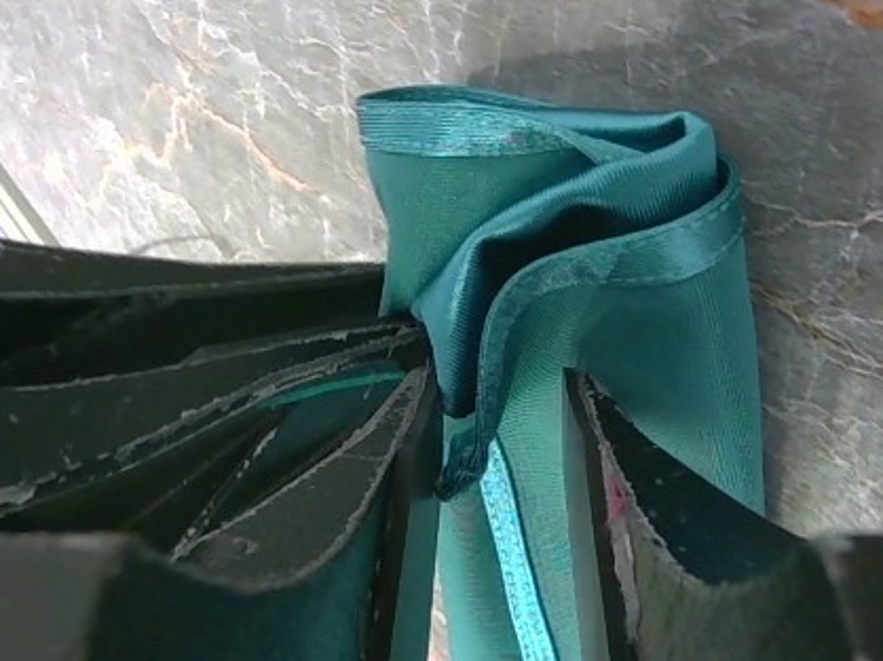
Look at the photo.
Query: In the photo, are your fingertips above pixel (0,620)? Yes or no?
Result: Yes.
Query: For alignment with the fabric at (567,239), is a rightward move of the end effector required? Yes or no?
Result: Yes.
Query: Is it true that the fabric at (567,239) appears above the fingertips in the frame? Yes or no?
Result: Yes.
